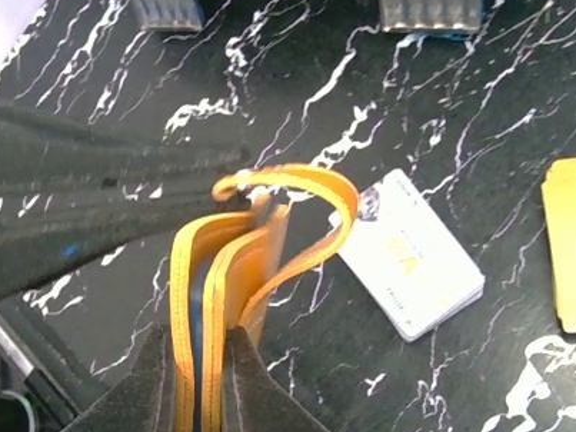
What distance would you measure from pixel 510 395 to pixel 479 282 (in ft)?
0.215

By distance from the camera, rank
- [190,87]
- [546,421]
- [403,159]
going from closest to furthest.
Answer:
[546,421] < [403,159] < [190,87]

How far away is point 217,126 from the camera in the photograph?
0.499 m

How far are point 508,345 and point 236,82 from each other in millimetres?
283

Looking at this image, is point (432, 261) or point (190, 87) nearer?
point (432, 261)

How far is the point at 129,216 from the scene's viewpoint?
0.451 ft

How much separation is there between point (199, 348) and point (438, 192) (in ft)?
1.068

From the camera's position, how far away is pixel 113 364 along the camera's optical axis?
459 millimetres

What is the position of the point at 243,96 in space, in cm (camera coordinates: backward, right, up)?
(-49.9, -3.7, 9.4)

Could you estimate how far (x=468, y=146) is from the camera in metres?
0.418

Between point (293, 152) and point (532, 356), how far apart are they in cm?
21.0

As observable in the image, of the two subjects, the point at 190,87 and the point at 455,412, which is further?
the point at 190,87

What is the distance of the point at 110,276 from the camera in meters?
0.488

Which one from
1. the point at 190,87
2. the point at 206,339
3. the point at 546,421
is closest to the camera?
the point at 206,339

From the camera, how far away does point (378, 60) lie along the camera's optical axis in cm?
46.4

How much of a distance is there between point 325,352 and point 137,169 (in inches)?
11.37

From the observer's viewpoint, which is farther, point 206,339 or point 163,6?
point 163,6

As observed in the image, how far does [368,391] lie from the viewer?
387mm

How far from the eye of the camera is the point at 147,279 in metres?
0.474

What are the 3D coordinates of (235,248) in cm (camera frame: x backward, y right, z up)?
(-12.9, -1.1, -0.7)

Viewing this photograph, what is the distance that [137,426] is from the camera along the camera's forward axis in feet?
0.268

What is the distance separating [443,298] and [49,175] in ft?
0.929

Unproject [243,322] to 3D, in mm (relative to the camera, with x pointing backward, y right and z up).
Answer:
(-137, -10, -24)
